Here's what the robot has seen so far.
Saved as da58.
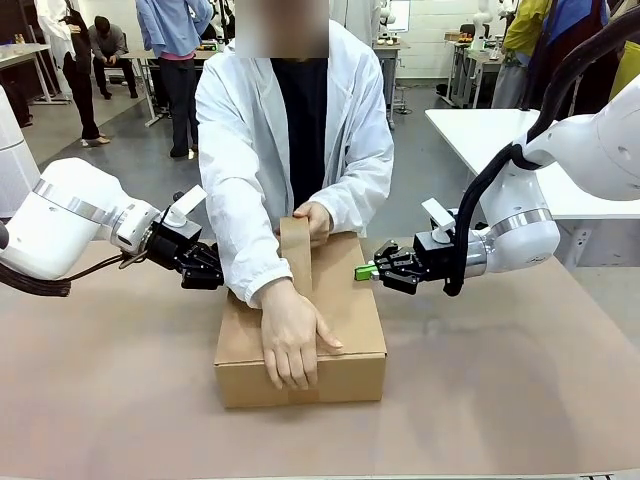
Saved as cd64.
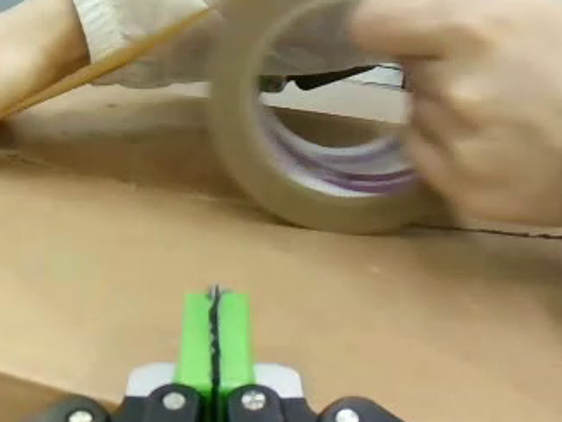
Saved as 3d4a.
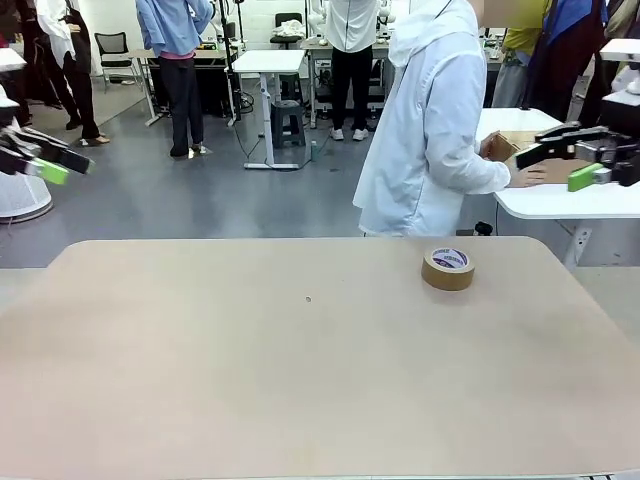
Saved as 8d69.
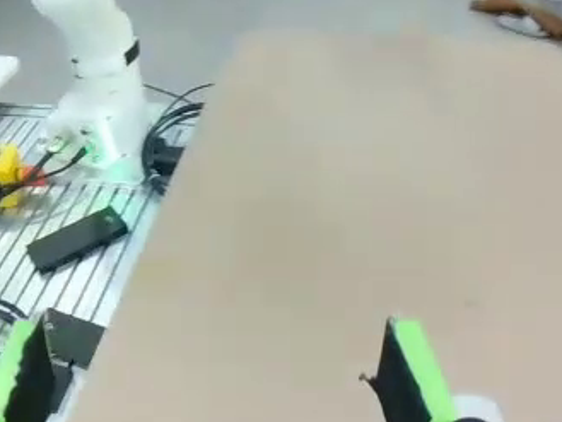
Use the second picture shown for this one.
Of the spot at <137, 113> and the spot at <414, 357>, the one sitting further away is the spot at <137, 113>.
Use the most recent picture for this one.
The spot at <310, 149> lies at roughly seventy-nine centimetres from the camera.
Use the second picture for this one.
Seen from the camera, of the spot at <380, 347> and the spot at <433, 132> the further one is the spot at <433, 132>.
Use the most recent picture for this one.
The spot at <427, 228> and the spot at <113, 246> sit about forty-six centimetres from each other.
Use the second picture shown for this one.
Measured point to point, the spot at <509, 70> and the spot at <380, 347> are nine centimetres apart.
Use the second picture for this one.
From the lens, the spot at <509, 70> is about eighteen centimetres away.
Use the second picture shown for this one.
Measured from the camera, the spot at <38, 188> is twenty-four centimetres away.
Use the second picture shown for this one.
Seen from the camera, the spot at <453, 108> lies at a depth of nineteen centimetres.
